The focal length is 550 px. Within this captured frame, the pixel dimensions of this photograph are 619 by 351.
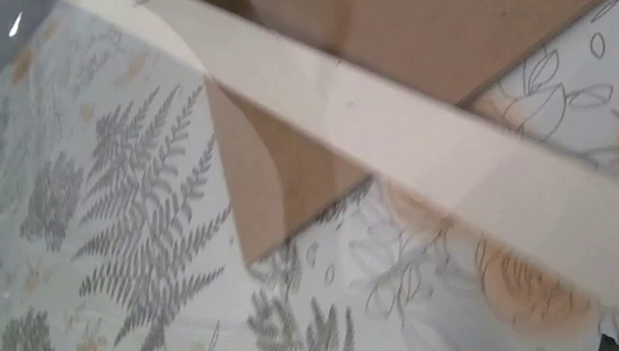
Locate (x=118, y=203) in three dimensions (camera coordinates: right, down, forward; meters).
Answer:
(-0.086, 0.013, 0.259)

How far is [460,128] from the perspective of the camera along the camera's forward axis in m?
0.147

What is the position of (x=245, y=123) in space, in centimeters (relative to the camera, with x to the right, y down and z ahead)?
(-2.4, -1.9, 21.3)

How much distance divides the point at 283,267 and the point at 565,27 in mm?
106

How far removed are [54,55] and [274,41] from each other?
25.0 centimetres

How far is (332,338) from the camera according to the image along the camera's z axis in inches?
5.88

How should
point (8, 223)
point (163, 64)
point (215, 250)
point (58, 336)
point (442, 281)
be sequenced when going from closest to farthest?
point (442, 281) → point (215, 250) → point (58, 336) → point (163, 64) → point (8, 223)

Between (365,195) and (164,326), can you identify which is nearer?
(365,195)

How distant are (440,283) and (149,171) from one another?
0.524 ft

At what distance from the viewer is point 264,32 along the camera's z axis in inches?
8.93

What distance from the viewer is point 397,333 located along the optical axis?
0.137 meters

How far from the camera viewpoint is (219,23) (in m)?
0.254

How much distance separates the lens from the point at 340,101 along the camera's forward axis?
18.2cm

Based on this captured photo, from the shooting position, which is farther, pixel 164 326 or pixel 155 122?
pixel 155 122

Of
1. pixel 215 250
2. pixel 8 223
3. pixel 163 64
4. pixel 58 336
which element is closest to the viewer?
pixel 215 250

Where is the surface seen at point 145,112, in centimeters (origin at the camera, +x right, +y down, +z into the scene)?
(-7.9, -3.0, 27.7)

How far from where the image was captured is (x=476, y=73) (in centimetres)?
14.9

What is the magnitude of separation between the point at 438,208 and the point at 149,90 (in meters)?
0.188

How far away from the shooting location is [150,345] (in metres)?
0.202

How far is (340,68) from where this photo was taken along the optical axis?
0.616 ft

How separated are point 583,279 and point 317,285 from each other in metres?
0.076

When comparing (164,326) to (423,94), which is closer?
(423,94)

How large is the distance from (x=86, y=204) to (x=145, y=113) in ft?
0.176
